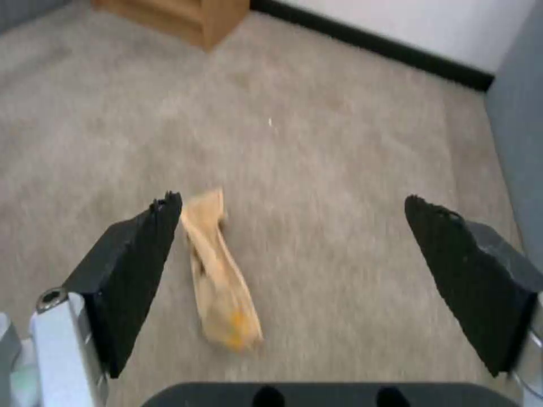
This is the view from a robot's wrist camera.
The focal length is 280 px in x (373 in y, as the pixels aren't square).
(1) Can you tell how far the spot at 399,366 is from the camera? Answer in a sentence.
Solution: That's 0.374 metres.
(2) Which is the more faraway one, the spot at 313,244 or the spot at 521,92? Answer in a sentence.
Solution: The spot at 521,92, it's more distant.
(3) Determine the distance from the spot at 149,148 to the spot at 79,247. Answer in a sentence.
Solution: They're about 0.193 metres apart.
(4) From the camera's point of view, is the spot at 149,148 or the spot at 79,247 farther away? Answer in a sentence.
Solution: I'd go with the spot at 149,148.
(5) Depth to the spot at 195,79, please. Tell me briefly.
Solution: Around 0.703 metres.
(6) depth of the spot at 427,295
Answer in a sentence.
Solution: It's 0.442 metres away.
